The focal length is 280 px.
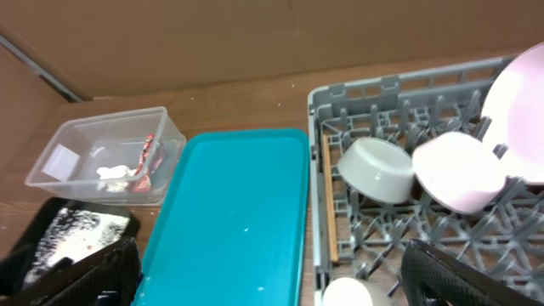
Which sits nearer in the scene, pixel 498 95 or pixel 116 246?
pixel 116 246

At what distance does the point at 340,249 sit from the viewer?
437 mm

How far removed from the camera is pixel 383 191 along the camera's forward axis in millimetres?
381

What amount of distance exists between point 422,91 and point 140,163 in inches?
23.84

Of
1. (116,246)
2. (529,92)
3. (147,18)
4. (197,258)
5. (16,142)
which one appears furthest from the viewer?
(16,142)

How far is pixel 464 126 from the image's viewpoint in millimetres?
481

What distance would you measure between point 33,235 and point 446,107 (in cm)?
91.8

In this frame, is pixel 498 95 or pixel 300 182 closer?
pixel 498 95

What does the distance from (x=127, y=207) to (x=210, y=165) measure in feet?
0.70

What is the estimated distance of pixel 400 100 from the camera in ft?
1.70

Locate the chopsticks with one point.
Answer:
[329,200]

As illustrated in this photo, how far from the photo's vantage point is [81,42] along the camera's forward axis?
755 millimetres

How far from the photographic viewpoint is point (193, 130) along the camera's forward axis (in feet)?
2.33

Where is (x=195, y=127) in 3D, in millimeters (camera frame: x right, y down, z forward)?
(-193, -62, 715)

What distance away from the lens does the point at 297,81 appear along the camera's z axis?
0.70 m

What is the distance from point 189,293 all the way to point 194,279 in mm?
24

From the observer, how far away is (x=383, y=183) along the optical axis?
0.38 meters

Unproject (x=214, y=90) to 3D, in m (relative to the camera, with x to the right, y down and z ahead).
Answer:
(-0.155, -0.174, 0.780)
